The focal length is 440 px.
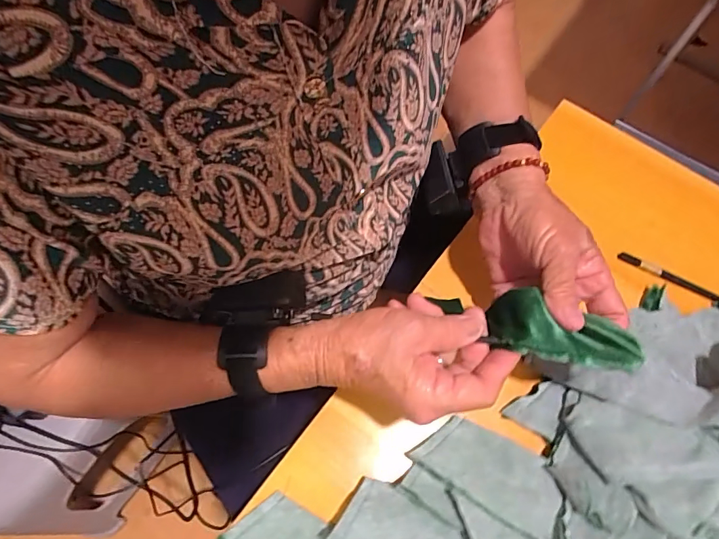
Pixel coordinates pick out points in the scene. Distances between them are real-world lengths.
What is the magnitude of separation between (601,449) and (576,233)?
0.166 meters

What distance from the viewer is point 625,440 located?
33.4cm

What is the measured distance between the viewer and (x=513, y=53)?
382 millimetres

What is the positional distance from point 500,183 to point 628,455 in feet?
0.743

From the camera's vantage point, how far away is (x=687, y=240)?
1.490 ft

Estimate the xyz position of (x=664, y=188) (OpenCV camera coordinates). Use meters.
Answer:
(0.322, -0.085, 0.464)

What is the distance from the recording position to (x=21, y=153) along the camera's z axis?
0.590ft

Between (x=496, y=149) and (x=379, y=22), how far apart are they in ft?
0.528

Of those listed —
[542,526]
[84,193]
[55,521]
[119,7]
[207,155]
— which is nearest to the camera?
[119,7]

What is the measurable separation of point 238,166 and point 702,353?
17.01 inches

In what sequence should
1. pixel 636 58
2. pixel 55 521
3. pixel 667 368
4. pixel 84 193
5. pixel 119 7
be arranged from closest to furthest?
1. pixel 119 7
2. pixel 84 193
3. pixel 667 368
4. pixel 55 521
5. pixel 636 58

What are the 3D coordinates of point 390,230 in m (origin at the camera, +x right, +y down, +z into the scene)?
(0.026, -0.034, 0.382)

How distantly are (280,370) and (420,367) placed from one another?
94mm

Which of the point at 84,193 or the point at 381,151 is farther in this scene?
the point at 381,151

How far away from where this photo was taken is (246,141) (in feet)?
0.786

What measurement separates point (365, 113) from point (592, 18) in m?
1.496

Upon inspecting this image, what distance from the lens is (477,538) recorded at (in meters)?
0.309

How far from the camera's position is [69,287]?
26.2cm

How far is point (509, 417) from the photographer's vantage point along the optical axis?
0.381 meters

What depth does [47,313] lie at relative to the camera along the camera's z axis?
258 mm

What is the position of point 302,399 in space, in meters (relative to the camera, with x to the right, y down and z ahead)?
(-0.058, 0.134, 0.452)

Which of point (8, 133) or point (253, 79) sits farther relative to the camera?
point (253, 79)

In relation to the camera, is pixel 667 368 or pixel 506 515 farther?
pixel 667 368
